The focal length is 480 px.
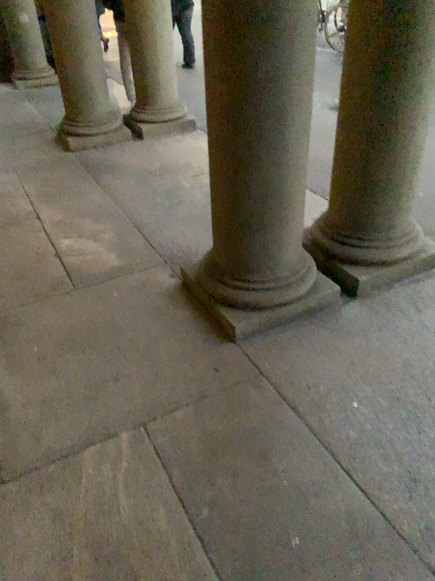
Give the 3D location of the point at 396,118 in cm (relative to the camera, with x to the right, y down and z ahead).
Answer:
(78, -72, 208)

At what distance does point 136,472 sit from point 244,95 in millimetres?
1344

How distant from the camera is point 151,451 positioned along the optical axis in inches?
64.8

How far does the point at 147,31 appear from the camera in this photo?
4.34 m

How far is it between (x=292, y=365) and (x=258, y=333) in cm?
23

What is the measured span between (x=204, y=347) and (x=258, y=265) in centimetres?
43

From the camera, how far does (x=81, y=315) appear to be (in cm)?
230

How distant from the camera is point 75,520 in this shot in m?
1.45

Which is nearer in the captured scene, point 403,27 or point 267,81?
point 267,81

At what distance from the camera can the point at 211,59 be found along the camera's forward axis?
1688mm

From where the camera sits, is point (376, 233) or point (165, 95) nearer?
point (376, 233)

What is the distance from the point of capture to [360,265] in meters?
2.39

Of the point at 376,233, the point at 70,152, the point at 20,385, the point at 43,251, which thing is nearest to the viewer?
the point at 20,385

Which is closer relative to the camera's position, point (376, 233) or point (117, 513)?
point (117, 513)

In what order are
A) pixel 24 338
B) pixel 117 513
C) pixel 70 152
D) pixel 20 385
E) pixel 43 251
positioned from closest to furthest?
pixel 117 513 → pixel 20 385 → pixel 24 338 → pixel 43 251 → pixel 70 152

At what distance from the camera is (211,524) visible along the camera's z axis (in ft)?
4.68

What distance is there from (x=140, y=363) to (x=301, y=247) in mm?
943

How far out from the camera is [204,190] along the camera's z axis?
344 cm

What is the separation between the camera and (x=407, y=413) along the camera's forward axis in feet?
5.75

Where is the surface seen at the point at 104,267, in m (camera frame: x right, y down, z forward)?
(-0.62, -0.09, 2.65)

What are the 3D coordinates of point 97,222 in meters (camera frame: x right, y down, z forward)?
(-0.77, -0.40, 3.13)

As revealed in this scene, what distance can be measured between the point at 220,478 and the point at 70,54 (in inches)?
148

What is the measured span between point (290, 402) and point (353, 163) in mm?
1146
